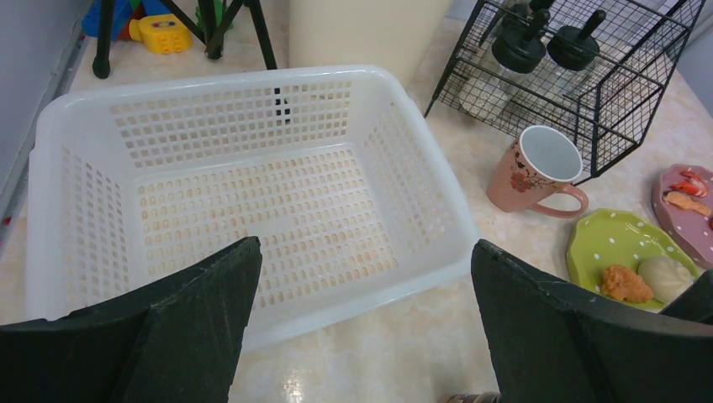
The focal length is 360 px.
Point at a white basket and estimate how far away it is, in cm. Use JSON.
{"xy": [286, 155], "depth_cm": 45.7}
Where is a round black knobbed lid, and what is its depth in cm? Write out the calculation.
Location: (573, 46)
Opposite edges: (569, 26), (597, 54)
Span in the image = √((597 − 569)² + (54 − 26)²) = 40 px
Actual span ≈ 5.4 cm
Depth = focal length × actual span ÷ span in the image = 360 × 5.4 ÷ 40 = 48.6 cm
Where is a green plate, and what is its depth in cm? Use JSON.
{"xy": [615, 237], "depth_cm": 50.3}
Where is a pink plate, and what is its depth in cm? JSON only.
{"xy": [687, 226], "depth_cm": 54.2}
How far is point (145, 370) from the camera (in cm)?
7.2
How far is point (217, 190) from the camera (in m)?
0.42
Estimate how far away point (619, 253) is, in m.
0.49
